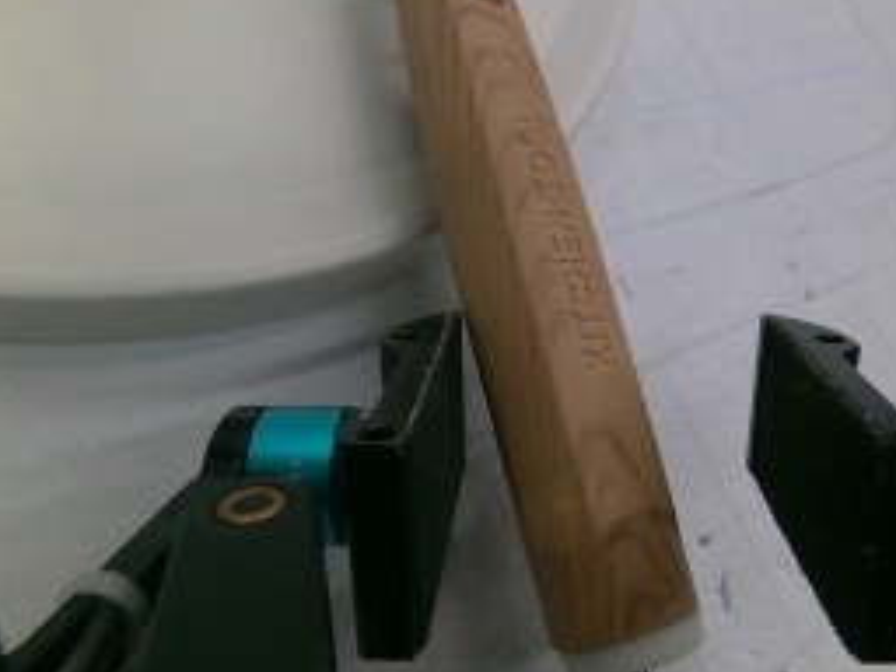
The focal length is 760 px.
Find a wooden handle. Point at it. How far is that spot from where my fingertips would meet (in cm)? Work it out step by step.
Where the fingertips would meet: pixel (604, 396), depth ≈ 11.4 cm
Wooden handle: pixel (568, 407), depth ≈ 8.9 cm
Forward = object depth − fingertip depth = 8.9 − 11.4 = -2.5 cm
Right of the fingertips ≈ -0.6 cm
Down from the fingertips ≈ 0.0 cm
Straight-line distance = √(forward² + right² + down²) = √((-2.5)² + (-0.6)² + 0.0²) = 2.6 cm
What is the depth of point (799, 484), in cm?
8.7
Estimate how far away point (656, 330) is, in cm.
14.1
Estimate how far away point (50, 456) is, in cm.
9.4
